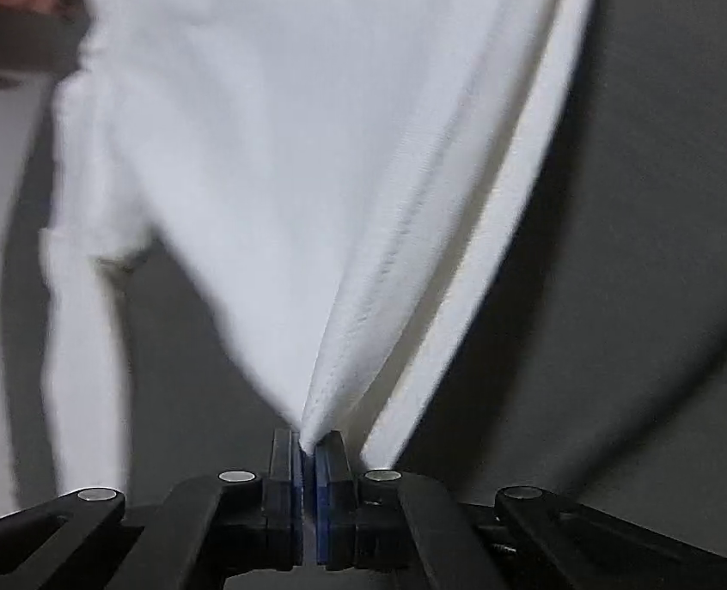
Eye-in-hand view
Comparing how far the point at (75, 528) and the point at (481, 336) are from the camera, the nearer is the point at (75, 528).
From the point at (117, 325) to the point at (198, 175) it is 133 millimetres.
A string stretched from the point at (75, 528) to the point at (280, 355) would measure 181 millimetres.
The image puts the point at (117, 325) at a depth of 413 millimetres.
The point at (74, 195) is more remote from the camera than the point at (280, 355) by 268 millimetres.
Comparing the point at (118, 219) with the point at (198, 175), the nearer to the camera is the point at (198, 175).
